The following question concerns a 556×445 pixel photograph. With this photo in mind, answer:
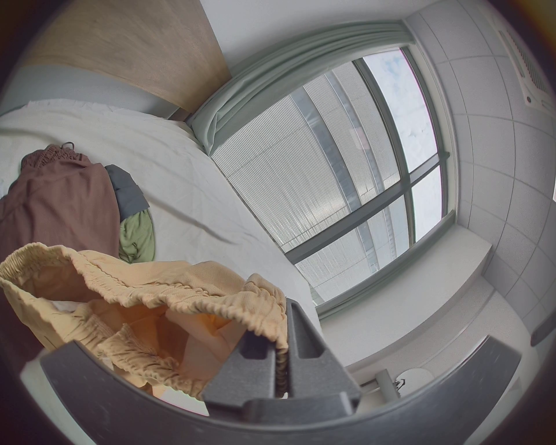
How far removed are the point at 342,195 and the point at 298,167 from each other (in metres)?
0.55

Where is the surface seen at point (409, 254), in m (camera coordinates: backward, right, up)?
(-1.643, 1.834, -0.442)

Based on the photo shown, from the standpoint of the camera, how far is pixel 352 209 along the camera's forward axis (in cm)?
151.1

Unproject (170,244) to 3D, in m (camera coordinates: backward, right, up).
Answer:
(-0.364, -0.300, -0.061)

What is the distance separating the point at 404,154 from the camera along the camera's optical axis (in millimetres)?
1251

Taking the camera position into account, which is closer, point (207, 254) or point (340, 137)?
point (207, 254)

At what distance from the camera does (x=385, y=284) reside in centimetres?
172.0

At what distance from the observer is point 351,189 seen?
4.621 feet

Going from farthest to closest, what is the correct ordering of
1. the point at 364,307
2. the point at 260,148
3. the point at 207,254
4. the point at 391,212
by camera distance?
the point at 364,307
the point at 391,212
the point at 260,148
the point at 207,254

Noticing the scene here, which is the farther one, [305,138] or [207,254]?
[305,138]

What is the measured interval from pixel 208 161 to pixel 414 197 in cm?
225.6

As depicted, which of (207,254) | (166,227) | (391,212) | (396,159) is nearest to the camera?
(166,227)

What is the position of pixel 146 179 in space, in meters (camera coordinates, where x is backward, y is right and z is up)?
(-0.367, -0.412, 0.135)

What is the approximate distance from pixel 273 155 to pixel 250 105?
1.394 feet

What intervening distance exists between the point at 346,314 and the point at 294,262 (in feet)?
3.73

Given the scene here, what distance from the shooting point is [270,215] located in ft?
4.56

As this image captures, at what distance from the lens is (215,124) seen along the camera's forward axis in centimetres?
87.3

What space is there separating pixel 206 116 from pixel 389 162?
177.0 cm

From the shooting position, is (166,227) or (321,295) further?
(321,295)

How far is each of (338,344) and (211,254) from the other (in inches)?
78.29

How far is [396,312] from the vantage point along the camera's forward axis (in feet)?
4.50

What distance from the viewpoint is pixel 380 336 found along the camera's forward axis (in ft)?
4.20

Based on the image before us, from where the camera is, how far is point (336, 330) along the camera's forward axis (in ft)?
5.36
